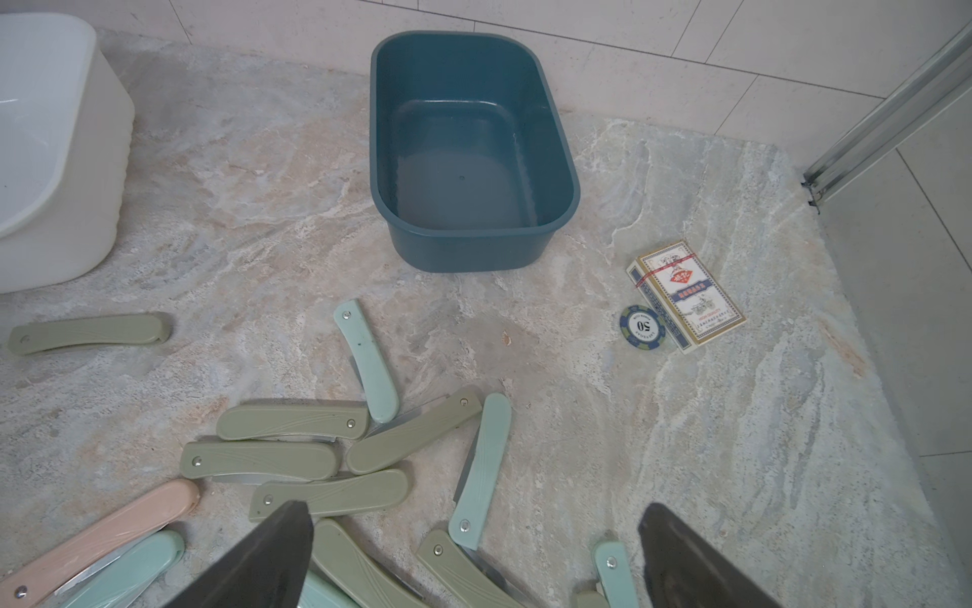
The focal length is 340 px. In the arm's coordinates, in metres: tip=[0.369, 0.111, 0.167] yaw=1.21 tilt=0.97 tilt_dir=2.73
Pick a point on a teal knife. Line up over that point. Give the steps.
Teal knife: pixel (349, 317)
Where the gripper would land: (456, 519)
Offset right in the picture ≈ -0.092 m
Offset up in the picture ≈ 0.133 m
Picture right, in the arm's axes = (cos(yaw), sin(yaw)) = (cos(1.21), sin(1.21)) = (0.353, 0.936)
Picture up, in the arm's axes = (-sin(yaw), cos(yaw)) = (-0.936, 0.353)
Move = offset right * picture right + offset up * picture up = -0.092 * (0.353, 0.936) + 0.133 * (-0.936, 0.353) = (-0.157, -0.039) m
Goal = tip + move = (0.369, 0.111) + (-0.157, -0.039) = (0.212, 0.072) m
Length of the move = sqrt((-0.157)^2 + (-0.039)^2) = 0.162 m
Lined up to begin with (within 0.02 m)? 0.162 >= 0.02, so no
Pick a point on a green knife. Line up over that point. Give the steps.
Green knife: pixel (376, 490)
Where the gripper would land: (456, 519)
Offset right in the picture ≈ -0.054 m
Offset up in the picture ≈ 0.016 m
Picture right, in the arm's axes = (cos(yaw), sin(yaw)) = (cos(1.21), sin(1.21)) = (0.353, 0.936)
Picture up, in the arm's axes = (-sin(yaw), cos(yaw)) = (-0.936, 0.353)
Move = offset right * picture right + offset up * picture up = -0.054 * (0.353, 0.936) + 0.016 * (-0.936, 0.353) = (-0.034, -0.045) m
Goal = tip + move = (0.369, 0.111) + (-0.034, -0.045) = (0.335, 0.066) m
Length of the move = sqrt((-0.034)^2 + (-0.045)^2) = 0.056 m
Lined up to begin with (within 0.02 m)? 0.056 >= 0.02, so no
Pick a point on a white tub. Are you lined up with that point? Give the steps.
White tub: pixel (66, 102)
Where the gripper would land: (456, 519)
Offset right in the picture ≈ -0.326 m
Offset up in the picture ≈ 0.271 m
Picture right, in the arm's axes = (cos(yaw), sin(yaw)) = (cos(1.21), sin(1.21)) = (0.353, 0.936)
Picture up, in the arm's axes = (-sin(yaw), cos(yaw)) = (-0.936, 0.353)
Move = offset right * picture right + offset up * picture up = -0.326 * (0.353, 0.936) + 0.271 * (-0.936, 0.353) = (-0.369, -0.209) m
Goal = tip + move = (0.369, 0.111) + (-0.369, -0.209) = (0.000, -0.098) m
Length of the move = sqrt((-0.369)^2 + (-0.209)^2) = 0.424 m
Lined up (within 0.02 m)? 0.424 >= 0.02, so no
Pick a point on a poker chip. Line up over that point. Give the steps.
Poker chip: pixel (643, 330)
Where the gripper would land: (456, 519)
Offset right in the picture ≈ 0.159 m
Offset up in the picture ≈ 0.138 m
Picture right, in the arm's axes = (cos(yaw), sin(yaw)) = (cos(1.21), sin(1.21)) = (0.353, 0.936)
Picture up, in the arm's axes = (-sin(yaw), cos(yaw)) = (-0.936, 0.353)
Move = offset right * picture right + offset up * picture up = 0.159 * (0.353, 0.936) + 0.138 * (-0.936, 0.353) = (-0.073, 0.198) m
Goal = tip + move = (0.369, 0.111) + (-0.073, 0.198) = (0.296, 0.309) m
Length of the move = sqrt((-0.073)^2 + 0.198^2) = 0.211 m
Lined up to begin with (within 0.02 m)? 0.211 >= 0.02, so no
